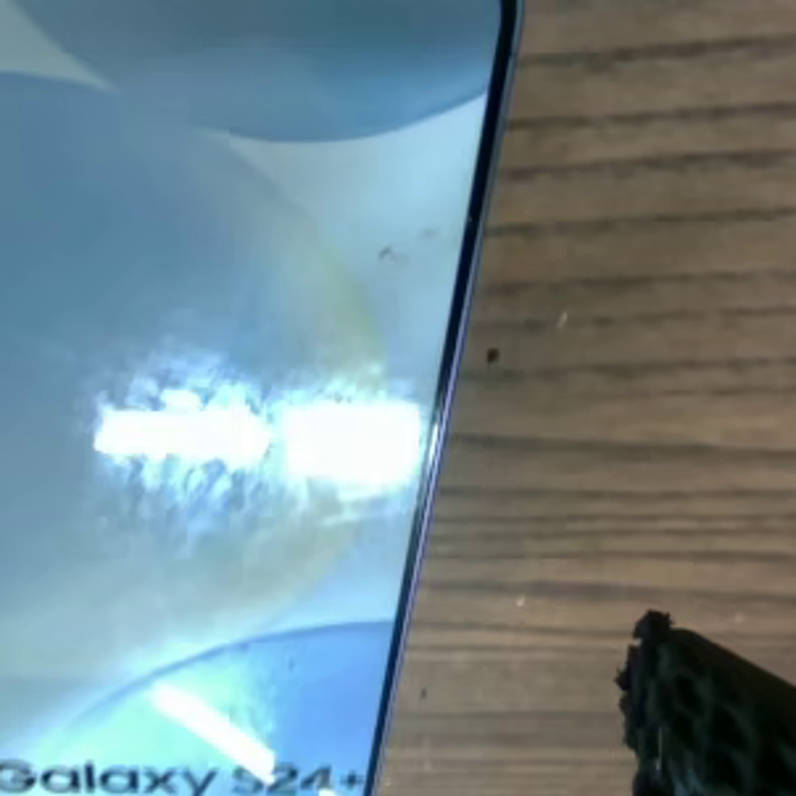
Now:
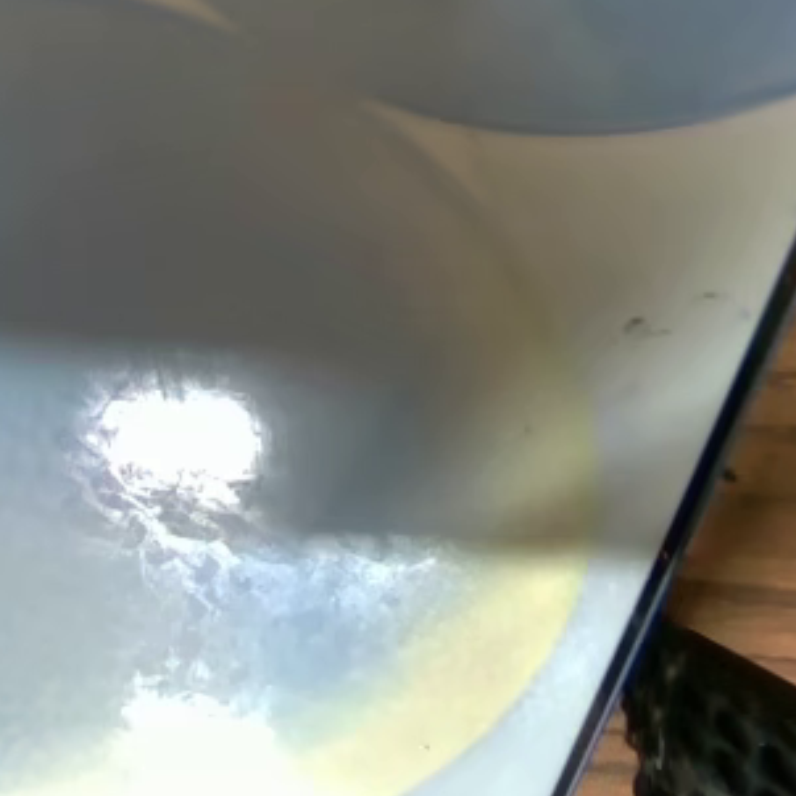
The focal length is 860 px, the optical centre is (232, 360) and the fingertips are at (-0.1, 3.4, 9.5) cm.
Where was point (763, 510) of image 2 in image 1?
[520, 381]
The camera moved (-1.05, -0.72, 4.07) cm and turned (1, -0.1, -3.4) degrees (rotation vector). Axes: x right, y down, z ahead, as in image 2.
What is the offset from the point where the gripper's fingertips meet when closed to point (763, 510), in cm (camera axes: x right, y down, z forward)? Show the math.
In image 1: (520, 381)
Lens distortion: small
With the camera's turn undone = (520, 381) rotated by (-1, 0.1, 3.4) degrees = (520, 413)
Shift in x = 520 - 763 = -243 px
Pixels from centre = 520 - 232 = 288 px
Depth = (focal length * move right - pixels from centre * move ahead) / shift = (860 * (-1.05) - 288 * 4.07) / (-243) = (-903 - 1172.16) / (-243) = -2075.16 / (-243) = 8.5 cm
Right of the camera = (x - centre x) * depth / focal length = (763 - 232) * 8.5 / 860 = 5.2 cm
Down from the camera = (y - centre y) * depth / focal length = (510 - 360) * 8.5 / 860 = 1.5 cm
From the fingertips = (right, down, depth) - fingertips = (5.2, 1.5, 8.5) - (-0.1, 3.4, 9.5) = (5.3, -1.9, -1.0) cm
If I closed now, would that point be between the fingertips? no
